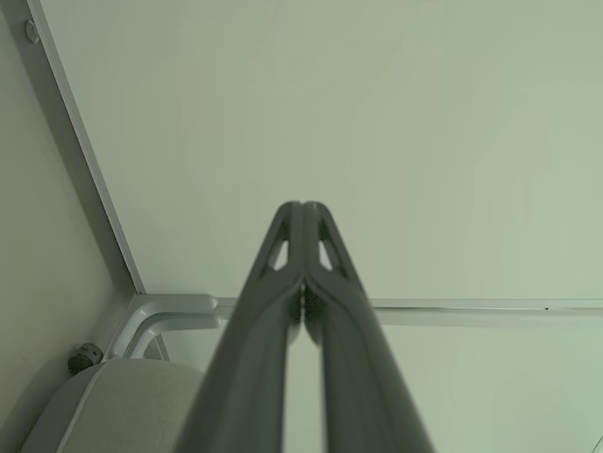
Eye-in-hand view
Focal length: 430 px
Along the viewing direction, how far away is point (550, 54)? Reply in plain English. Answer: Somewhere near 580mm.
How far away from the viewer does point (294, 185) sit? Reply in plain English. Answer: 763mm from the camera.
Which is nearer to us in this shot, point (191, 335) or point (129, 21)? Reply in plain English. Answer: I'd say point (129, 21).
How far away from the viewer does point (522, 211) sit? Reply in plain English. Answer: 757mm from the camera.
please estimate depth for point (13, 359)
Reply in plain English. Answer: Depth: 672mm.
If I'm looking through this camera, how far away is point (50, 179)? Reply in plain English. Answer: Its depth is about 743mm.
